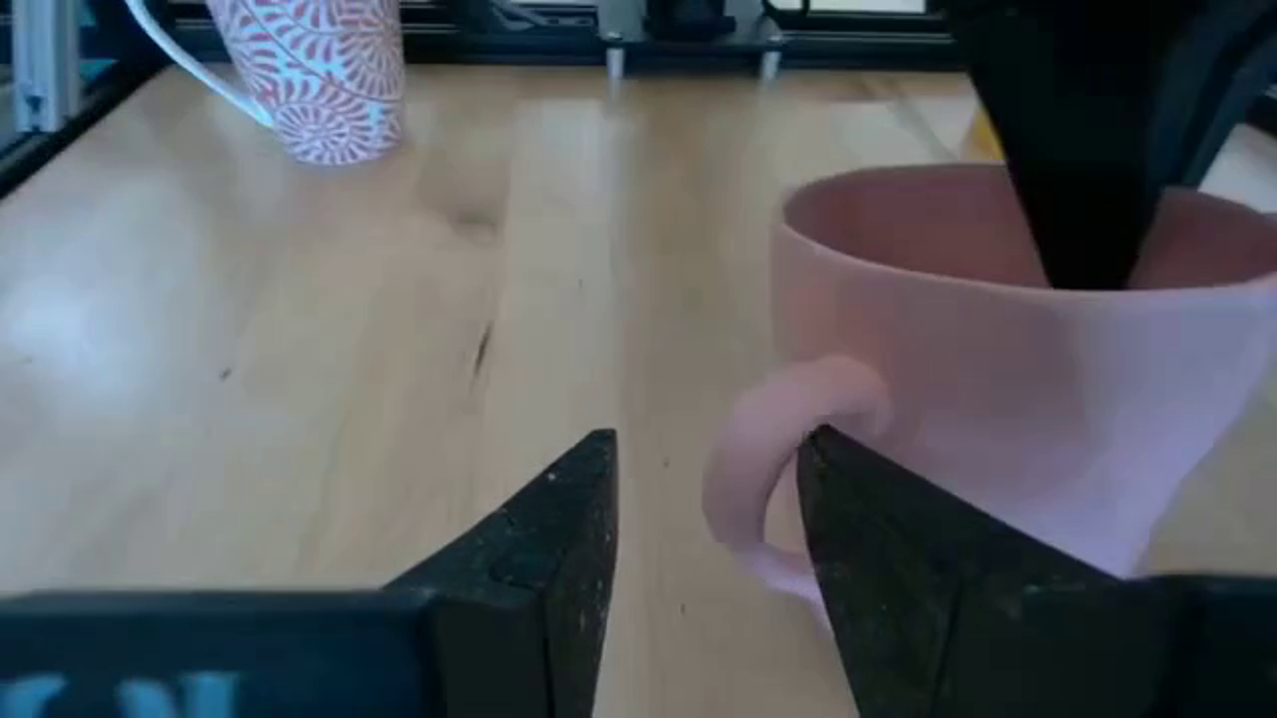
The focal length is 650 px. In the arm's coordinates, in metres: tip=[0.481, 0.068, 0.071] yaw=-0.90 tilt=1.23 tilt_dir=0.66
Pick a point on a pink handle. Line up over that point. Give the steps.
Pink handle: at (831, 387)
Going straight down, the gripper lands at: (673, 677)
Offset right in the picture ≈ 0.020 m
Offset up in the picture ≈ 0.004 m
Picture right, in the arm's axes = (cos(yaw), sin(yaw)) = (cos(-0.90), sin(-0.90)) = (0.622, -0.783)
Picture up, in the arm's axes = (-sin(yaw), cos(yaw)) = (0.783, 0.622)
Move = offset right · picture right + offset up · picture up = 0.020 · (0.622, -0.783) + 0.004 · (0.783, 0.622) = (0.016, -0.013) m
Goal = tip + move = (0.481, 0.068) + (0.016, -0.013) = (0.497, 0.055) m
Length of the move = √(0.016² + (-0.013)²) = 0.021 m
Lined up already (within 0.02 m)? 0.021 ≥ 0.02, so no
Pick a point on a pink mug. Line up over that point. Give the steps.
Pink mug: at (1052, 397)
Going straight down, the gripper lands at: (673, 677)
Offset right in the picture ≈ 0.050 m
Offset up in the picture ≈ -0.003 m
Picture right, in the arm's axes = (cos(yaw), sin(yaw)) = (cos(-0.90), sin(-0.90)) = (0.622, -0.783)
Picture up, in the arm's axes = (-sin(yaw), cos(yaw)) = (0.783, 0.622)
Move = offset right · picture right + offset up · picture up = 0.050 · (0.622, -0.783) + (-0.003) · (0.783, 0.622) = (0.029, -0.041) m
Goal = tip + move = (0.481, 0.068) + (0.029, -0.041) = (0.510, 0.027) m
Length of the move = √(0.029² + (-0.041)²) = 0.050 m
Lined up already (within 0.02 m)? 0.050 ≥ 0.02, so no
